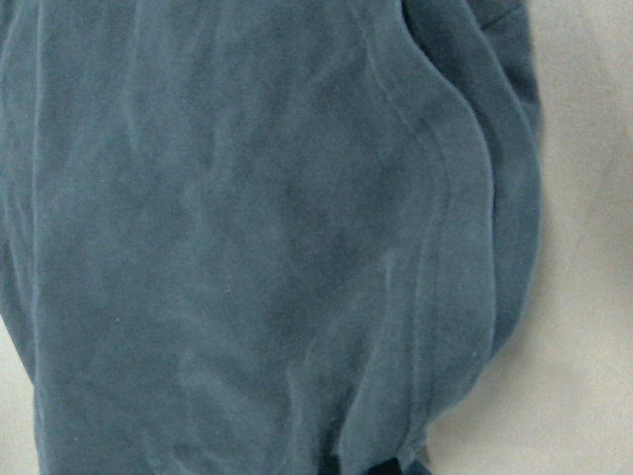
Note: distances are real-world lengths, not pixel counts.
How far off is point 260,335 from point 541,257? about 119 millimetres
If I drew a straight line from point 468,430 to point 396,111, how long would it be? about 118 millimetres
How far does the camera sit from point 396,111? about 159 millimetres
Camera-wise, point 151,338 or point 542,236, which is closer? point 542,236
How much distance separates the camera from point 541,257? about 147 millimetres
Which one is closer to the lens, point 468,430 or point 260,335, in this image? point 468,430
